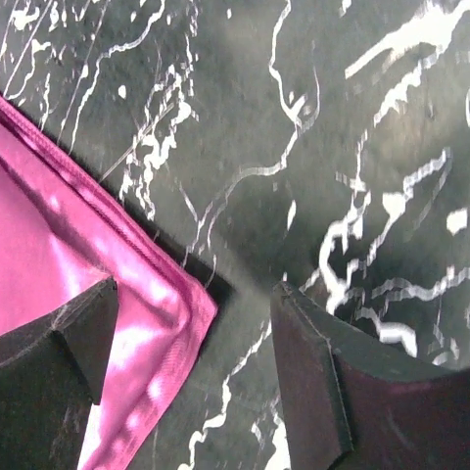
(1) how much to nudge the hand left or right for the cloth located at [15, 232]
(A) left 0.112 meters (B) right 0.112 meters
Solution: (A) left 0.112 meters
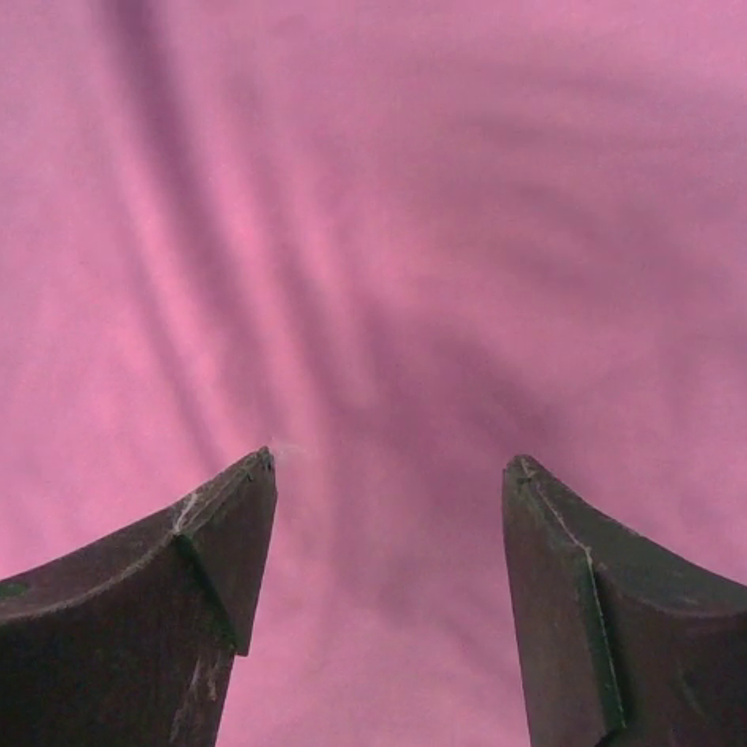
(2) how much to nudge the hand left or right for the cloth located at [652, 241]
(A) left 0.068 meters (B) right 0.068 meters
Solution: (B) right 0.068 meters
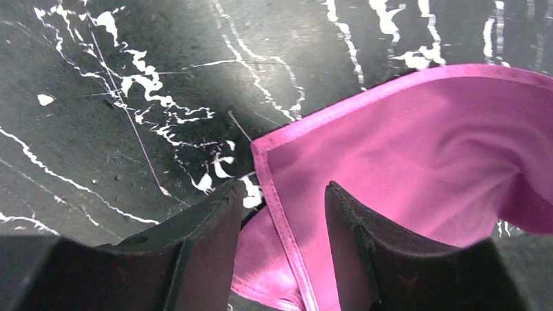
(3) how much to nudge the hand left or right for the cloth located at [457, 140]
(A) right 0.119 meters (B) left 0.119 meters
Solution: (A) right 0.119 meters
